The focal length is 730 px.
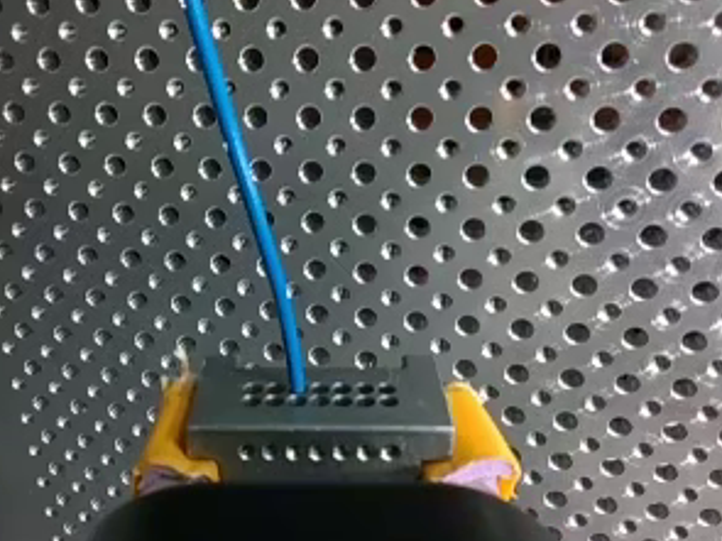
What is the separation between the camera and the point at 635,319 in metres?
0.28

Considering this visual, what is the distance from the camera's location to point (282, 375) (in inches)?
4.82

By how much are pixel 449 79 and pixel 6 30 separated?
166mm

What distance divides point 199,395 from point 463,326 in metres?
0.19

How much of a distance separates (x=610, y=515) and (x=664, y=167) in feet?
0.49

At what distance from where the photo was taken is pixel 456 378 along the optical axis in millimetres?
303

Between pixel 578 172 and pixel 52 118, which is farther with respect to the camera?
pixel 52 118

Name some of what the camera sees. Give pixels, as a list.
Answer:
- blue cable (245,170)

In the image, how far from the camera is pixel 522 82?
0.25 meters

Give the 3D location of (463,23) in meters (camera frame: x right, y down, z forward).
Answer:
(0.033, -0.080, 0.247)

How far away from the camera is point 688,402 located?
290 mm

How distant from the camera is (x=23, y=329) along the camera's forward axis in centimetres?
33.4

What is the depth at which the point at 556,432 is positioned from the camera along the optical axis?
305mm

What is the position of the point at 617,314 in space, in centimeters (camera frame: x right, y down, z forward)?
(9.5, 1.7, 28.2)

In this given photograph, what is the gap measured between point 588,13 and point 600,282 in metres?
0.09

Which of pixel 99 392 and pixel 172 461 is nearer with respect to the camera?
pixel 172 461

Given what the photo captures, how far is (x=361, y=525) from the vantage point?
79mm

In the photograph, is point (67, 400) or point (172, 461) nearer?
point (172, 461)
